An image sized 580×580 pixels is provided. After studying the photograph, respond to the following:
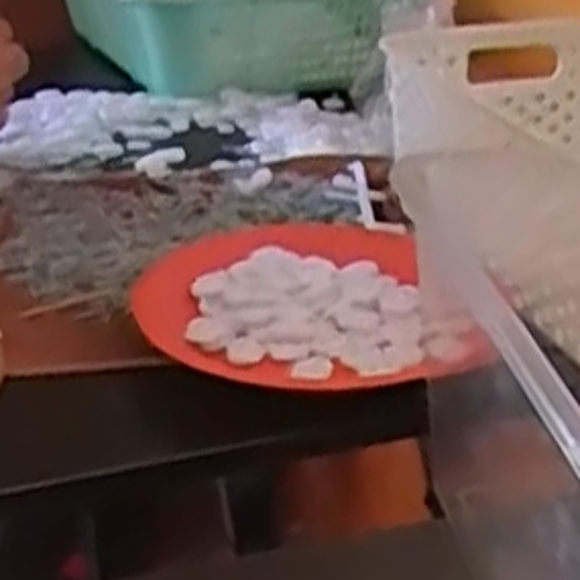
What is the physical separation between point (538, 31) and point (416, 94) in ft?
0.390

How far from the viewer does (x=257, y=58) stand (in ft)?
3.642

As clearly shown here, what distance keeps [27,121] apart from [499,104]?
1.308 feet

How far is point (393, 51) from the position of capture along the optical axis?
0.842 m

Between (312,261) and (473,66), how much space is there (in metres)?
0.239

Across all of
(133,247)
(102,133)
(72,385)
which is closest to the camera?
(72,385)

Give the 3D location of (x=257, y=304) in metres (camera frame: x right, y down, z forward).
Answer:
(-0.018, 0.008, 0.693)

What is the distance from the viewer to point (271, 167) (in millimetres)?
932

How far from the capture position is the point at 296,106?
1085mm

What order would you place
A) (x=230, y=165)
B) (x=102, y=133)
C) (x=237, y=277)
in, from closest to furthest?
(x=237, y=277)
(x=230, y=165)
(x=102, y=133)

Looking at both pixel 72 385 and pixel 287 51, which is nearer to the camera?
pixel 72 385

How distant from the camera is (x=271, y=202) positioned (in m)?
0.860

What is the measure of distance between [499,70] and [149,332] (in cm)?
37.3

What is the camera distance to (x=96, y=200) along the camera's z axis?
0.879m

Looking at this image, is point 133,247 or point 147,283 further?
point 133,247

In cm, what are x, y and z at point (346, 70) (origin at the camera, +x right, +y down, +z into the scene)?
(5.1, -19.8, 115.4)

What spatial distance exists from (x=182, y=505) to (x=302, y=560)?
4.61 inches

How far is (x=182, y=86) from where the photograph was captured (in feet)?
3.684

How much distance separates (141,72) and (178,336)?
528mm

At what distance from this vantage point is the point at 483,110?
875mm

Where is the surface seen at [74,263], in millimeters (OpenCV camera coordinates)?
(-133, -16, 761)

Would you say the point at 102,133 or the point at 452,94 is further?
the point at 102,133

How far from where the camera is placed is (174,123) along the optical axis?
1.062 m
